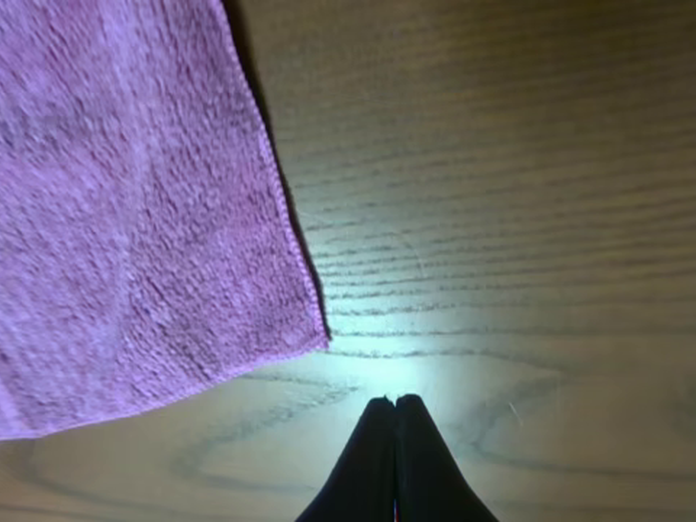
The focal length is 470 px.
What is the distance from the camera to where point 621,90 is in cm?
13.5

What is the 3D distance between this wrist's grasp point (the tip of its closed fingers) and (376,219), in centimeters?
8.8

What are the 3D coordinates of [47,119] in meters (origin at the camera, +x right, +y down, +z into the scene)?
(-0.108, -0.051, 0.178)

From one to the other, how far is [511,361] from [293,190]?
4.13 inches

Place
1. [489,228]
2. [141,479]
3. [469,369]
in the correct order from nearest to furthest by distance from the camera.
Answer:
[489,228]
[469,369]
[141,479]

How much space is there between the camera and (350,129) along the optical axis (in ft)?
0.517

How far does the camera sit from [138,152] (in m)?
0.175

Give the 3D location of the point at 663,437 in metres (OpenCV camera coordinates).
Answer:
(0.126, 0.070, 0.176)

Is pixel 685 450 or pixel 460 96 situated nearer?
pixel 460 96

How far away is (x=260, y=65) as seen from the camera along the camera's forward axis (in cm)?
15.6

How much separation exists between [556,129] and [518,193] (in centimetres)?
2.3

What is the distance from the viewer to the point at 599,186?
14.7cm

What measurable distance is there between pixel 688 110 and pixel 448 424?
14.4 cm

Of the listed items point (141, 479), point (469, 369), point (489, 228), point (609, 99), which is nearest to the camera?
point (609, 99)

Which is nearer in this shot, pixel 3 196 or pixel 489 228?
pixel 489 228

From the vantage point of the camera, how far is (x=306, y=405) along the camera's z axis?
8.15 inches

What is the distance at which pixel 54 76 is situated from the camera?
0.171 metres

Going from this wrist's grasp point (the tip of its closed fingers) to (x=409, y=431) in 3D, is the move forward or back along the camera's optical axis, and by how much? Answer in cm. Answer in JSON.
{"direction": "back", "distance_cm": 1.9}

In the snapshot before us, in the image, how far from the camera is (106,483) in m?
0.254

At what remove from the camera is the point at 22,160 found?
0.611 feet

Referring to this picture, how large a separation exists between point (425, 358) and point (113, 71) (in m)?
0.152

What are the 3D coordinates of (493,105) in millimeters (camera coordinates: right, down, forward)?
(46, -49, 145)

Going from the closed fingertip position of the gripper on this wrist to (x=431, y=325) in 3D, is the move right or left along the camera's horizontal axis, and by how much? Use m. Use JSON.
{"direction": "right", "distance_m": 0.024}

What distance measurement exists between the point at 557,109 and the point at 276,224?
0.338 ft

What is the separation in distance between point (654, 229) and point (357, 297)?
0.107m

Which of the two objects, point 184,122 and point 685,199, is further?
point 184,122

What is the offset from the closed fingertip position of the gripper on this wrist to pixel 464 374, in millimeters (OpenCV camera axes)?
(39, 11, 90)
